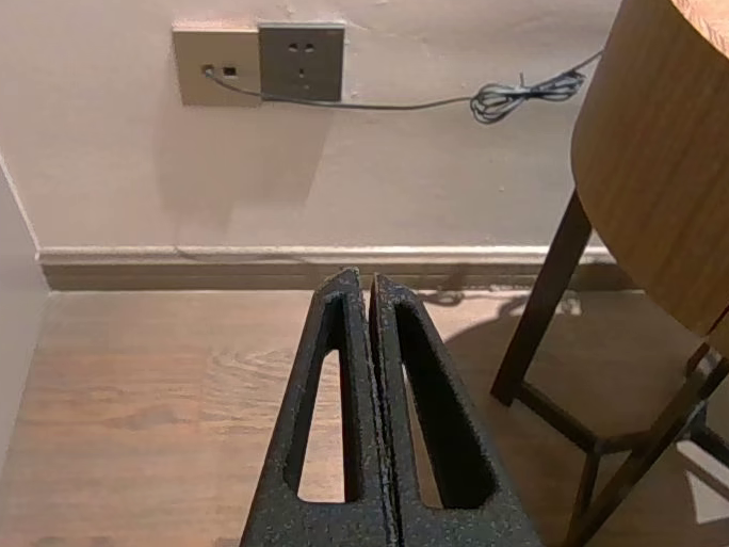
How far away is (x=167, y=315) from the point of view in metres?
1.098

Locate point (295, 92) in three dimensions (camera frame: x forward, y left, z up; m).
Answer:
(0.864, 0.086, 0.223)

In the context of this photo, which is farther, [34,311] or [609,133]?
[34,311]

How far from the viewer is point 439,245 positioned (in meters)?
1.109

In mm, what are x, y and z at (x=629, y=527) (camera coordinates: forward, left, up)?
(913, -346, -332)

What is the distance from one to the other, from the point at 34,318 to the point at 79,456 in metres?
0.250

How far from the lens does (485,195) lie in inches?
40.47

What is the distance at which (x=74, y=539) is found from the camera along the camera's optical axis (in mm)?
849

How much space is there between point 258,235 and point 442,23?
0.424 meters

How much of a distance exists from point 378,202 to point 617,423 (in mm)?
480

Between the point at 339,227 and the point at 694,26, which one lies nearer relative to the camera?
the point at 694,26

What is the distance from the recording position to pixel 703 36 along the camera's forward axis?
423mm

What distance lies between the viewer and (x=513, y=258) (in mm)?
1134

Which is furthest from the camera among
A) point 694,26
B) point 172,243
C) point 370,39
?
point 172,243

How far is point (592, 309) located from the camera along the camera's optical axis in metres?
1.186

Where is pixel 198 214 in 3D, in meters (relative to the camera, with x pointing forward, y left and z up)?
(1.030, 0.249, 0.088)

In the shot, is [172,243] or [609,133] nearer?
[609,133]

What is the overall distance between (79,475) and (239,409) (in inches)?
9.34

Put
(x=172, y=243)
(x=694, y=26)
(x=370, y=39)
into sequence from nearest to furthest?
1. (x=694, y=26)
2. (x=370, y=39)
3. (x=172, y=243)

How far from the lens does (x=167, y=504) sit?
34.73 inches

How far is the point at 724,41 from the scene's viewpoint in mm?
422

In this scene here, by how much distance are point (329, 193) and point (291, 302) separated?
0.211 m

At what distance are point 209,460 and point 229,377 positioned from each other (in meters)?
0.138
